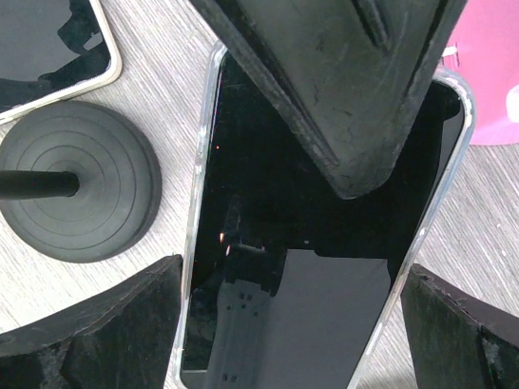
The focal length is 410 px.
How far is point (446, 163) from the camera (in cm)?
12.1
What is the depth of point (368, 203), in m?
0.130
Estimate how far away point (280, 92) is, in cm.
8.1
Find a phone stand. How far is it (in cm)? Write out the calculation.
Pixel: (74, 180)
Edge pixels: (14, 231), (47, 107)
Apparent size = √((47 - 14)² + (231 - 107)²) = 128 px
Actual size ≈ 8.9 cm
Distance = focal length × actual size / apparent size = 410 × 8.9 / 128 = 28.5 cm
